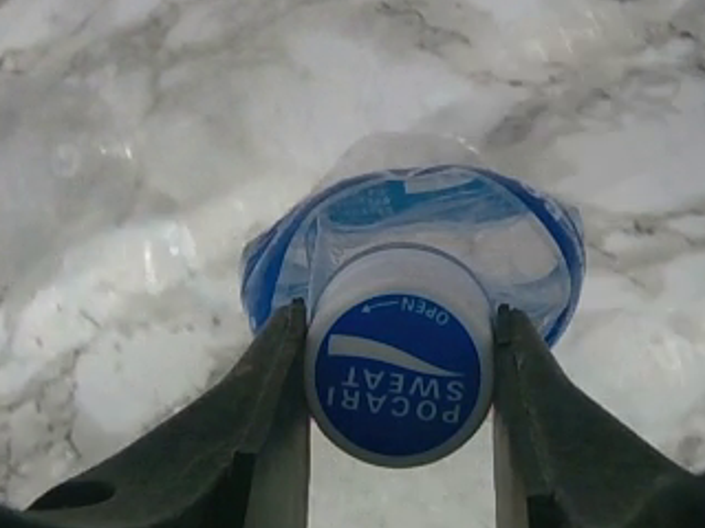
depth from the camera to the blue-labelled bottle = 14 cm
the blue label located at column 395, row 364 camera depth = 13 cm
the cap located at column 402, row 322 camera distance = 13 cm
